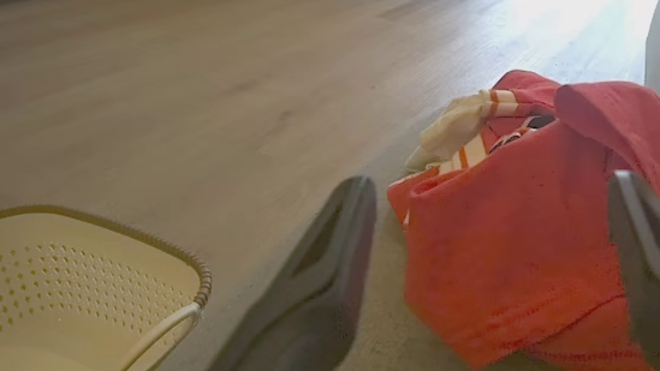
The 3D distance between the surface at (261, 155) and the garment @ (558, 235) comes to 980 mm.
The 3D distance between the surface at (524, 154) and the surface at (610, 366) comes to 97 mm.
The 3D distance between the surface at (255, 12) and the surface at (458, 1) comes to 772 mm.
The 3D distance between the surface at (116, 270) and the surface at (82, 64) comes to 957 mm.
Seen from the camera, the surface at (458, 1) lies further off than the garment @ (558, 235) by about 1945 mm.
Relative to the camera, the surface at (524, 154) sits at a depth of 247 mm.
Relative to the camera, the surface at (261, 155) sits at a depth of 1195 mm.
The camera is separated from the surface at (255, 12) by 1937 mm.
